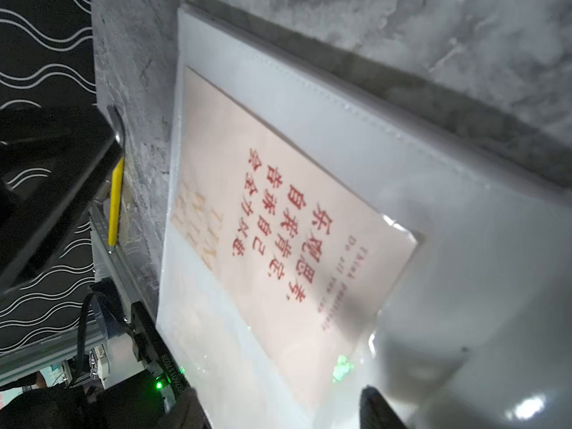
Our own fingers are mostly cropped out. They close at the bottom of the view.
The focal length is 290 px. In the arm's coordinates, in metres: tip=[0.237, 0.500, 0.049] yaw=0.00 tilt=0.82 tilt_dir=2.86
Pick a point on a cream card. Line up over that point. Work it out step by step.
Cream card: at (282, 218)
Spot straight below the gripper: (334, 366)
Offset right in the picture: about -0.029 m
Offset up in the picture: about 0.050 m
Picture right, in the arm's axes = (cos(yaw), sin(yaw)) = (cos(0.00), sin(0.00)) = (1.000, 0.000)
Picture up, in the arm's axes = (-sin(yaw), cos(yaw)) = (0.000, 1.000)
Move = offset right * picture right + offset up * picture up = -0.029 * (1.000, 0.000) + 0.050 * (0.000, 1.000) = (-0.029, 0.050) m
New position = tip + move = (0.237, 0.500) + (-0.029, 0.050) = (0.208, 0.550) m
Distance to move = sqrt((-0.029)^2 + 0.050^2) = 0.058 m
Lined up already (within 0.02 m)? 0.058 >= 0.02, so no
